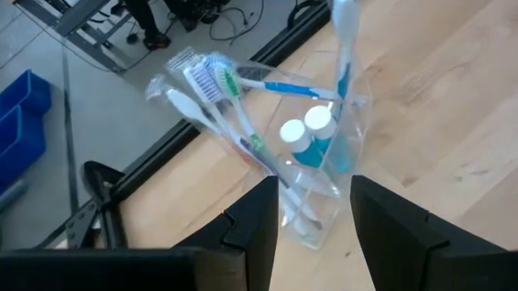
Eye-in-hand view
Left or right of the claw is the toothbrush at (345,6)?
right
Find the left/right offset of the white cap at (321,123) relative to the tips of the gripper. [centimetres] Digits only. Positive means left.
-1.8
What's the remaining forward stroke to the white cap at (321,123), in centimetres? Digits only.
13.0
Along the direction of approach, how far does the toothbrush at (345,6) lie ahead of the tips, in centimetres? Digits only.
9.7
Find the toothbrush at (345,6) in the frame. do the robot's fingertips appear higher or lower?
lower
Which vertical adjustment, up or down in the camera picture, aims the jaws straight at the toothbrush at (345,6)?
up
